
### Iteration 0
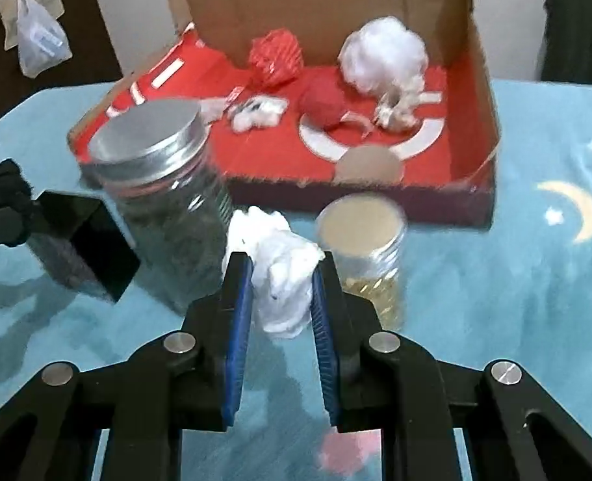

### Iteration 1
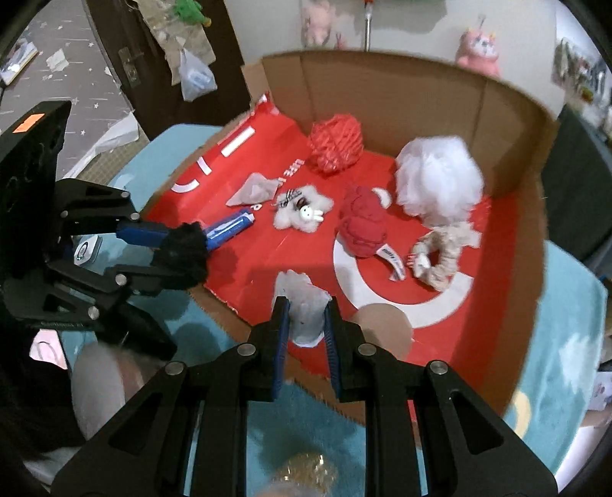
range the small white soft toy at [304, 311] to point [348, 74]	9.8 in
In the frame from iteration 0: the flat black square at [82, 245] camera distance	8.8 in
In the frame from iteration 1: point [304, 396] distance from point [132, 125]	52.0 in
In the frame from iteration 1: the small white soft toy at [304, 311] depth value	4.6 in
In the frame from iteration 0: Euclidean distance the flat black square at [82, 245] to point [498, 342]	9.8 in
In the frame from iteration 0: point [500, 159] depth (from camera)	11.7 in
